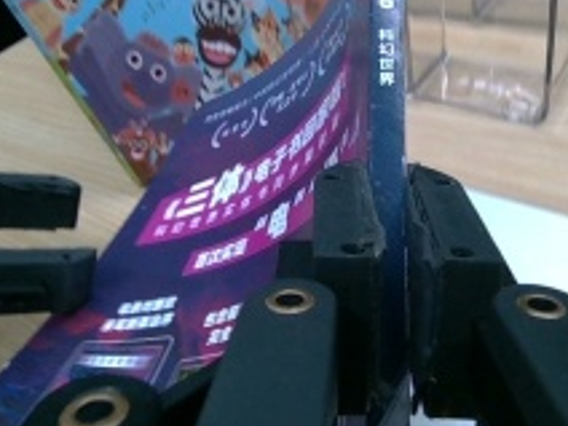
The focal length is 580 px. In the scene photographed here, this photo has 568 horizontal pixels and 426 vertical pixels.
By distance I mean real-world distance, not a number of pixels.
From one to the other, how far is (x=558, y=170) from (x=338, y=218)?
23.0cm

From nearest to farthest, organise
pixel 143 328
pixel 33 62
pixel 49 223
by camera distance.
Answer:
pixel 143 328, pixel 49 223, pixel 33 62

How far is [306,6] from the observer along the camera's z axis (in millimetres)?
404

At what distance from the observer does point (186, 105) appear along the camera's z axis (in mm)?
350

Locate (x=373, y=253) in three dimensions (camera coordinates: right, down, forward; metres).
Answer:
(0.012, 0.005, 0.077)

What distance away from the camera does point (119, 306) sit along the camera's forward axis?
215mm

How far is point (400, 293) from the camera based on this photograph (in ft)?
0.30

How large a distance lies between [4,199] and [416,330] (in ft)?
0.69

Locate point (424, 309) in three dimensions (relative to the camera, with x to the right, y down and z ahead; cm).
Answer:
(2.0, 1.3, 8.1)

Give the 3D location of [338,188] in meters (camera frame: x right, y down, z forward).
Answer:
(0.009, -0.004, 0.096)

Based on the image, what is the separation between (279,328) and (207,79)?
0.31 metres

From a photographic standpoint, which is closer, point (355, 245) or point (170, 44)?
point (355, 245)

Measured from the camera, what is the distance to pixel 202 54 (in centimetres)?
35.3

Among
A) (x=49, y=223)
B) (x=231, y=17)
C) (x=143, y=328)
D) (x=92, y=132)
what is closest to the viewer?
(x=143, y=328)

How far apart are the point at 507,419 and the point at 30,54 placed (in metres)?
0.55

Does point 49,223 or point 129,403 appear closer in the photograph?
point 129,403

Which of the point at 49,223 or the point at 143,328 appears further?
the point at 49,223

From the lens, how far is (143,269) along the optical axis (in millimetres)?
226

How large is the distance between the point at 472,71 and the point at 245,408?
0.33 meters

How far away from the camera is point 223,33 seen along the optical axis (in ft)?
1.19

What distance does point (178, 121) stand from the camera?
0.35 m

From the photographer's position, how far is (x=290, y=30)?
0.40 meters

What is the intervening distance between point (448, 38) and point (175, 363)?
0.995 feet
